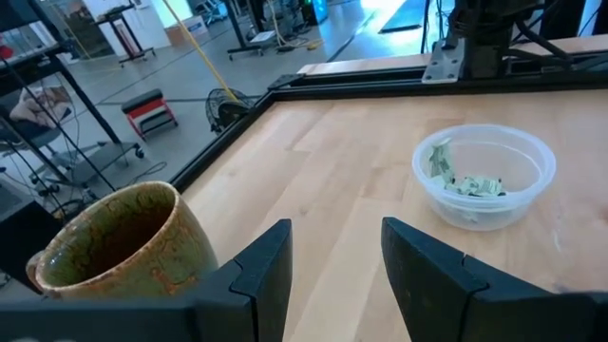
the mug depth along approach from the jaw tips (cm):
13.7
the mug alignment move from the gripper axis (cm; positive means right and down):
[-16.4, +8.5]
